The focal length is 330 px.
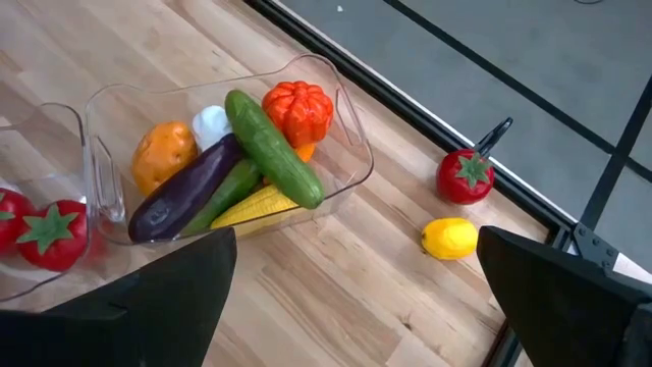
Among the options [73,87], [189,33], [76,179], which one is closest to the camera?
[76,179]

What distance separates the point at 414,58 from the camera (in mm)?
1732

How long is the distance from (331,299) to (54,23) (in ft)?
1.786

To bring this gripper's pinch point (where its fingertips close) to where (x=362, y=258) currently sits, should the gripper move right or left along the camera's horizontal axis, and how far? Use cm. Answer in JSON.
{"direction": "right", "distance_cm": 2.6}

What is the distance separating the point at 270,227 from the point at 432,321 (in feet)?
0.715

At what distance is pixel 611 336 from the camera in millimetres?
63

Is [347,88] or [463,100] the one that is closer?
[347,88]

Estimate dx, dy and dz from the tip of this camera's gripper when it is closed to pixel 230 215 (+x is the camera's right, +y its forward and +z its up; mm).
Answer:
(-120, 249, -14)

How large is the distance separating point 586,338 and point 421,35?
1992 mm

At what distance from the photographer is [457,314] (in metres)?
0.389

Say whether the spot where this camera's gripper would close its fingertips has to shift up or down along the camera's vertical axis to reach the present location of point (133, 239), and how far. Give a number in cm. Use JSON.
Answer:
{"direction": "down", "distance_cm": 3.1}

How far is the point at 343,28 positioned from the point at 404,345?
5.624ft

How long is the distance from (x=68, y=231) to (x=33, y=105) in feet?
0.723

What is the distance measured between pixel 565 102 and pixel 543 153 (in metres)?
0.401

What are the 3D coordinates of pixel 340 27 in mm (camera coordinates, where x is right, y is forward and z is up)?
(48, 1750, 841)

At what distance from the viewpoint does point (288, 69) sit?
1.630 feet

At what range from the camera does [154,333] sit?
0.213 ft

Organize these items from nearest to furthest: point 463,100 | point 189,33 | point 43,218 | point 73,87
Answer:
point 43,218 < point 73,87 < point 189,33 < point 463,100

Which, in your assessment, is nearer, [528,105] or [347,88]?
[347,88]

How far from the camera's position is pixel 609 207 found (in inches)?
60.10

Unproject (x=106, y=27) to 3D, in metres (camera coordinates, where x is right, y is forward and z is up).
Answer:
(-0.331, 0.481, 0.233)

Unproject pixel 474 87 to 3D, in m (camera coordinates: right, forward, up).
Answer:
(0.737, 1.704, 0.509)

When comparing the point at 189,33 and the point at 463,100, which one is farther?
the point at 463,100

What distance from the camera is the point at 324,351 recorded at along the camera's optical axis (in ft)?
1.160

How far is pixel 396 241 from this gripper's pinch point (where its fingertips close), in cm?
31.8

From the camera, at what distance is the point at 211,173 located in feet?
1.103

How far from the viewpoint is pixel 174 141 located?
1.188ft
